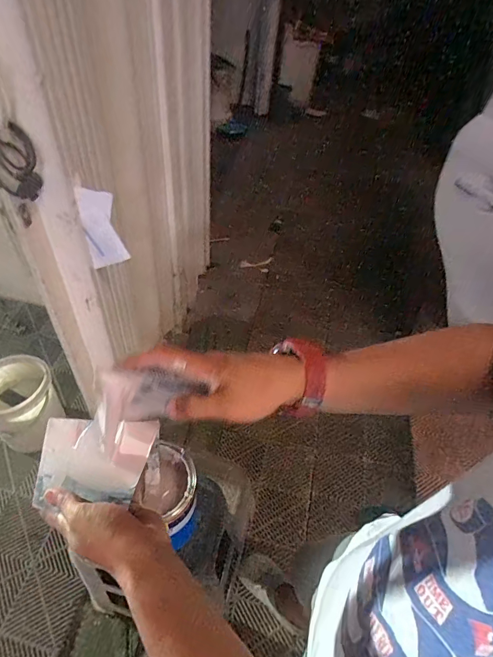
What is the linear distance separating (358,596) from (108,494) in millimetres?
262

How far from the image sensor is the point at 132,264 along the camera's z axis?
1.622 meters

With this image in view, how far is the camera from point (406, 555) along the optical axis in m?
0.333

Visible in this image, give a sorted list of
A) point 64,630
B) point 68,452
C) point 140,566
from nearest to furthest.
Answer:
point 140,566
point 68,452
point 64,630

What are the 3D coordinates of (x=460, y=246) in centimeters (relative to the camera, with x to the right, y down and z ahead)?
(84.7, -32.0, 163.6)

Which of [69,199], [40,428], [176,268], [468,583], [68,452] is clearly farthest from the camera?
[176,268]

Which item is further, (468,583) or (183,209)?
(183,209)

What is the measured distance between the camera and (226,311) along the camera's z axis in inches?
85.63

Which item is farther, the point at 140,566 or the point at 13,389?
the point at 13,389

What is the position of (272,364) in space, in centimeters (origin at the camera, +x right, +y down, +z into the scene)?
(2.3, 3.5, 35.9)

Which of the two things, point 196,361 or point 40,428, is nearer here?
point 196,361

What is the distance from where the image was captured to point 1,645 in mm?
1043

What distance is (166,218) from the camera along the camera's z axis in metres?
1.615

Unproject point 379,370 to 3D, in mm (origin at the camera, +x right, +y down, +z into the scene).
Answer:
(136, 45, 407)

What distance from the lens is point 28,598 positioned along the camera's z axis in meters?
1.130

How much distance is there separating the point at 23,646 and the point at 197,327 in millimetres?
1423

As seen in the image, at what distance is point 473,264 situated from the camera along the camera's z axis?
1686 mm

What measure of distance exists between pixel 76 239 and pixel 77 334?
25.2cm

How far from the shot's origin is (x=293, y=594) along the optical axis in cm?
120.0

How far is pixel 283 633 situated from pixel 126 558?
1.143 m

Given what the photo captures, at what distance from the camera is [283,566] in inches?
48.84

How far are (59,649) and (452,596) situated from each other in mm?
1319

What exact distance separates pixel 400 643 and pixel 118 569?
0.756 ft
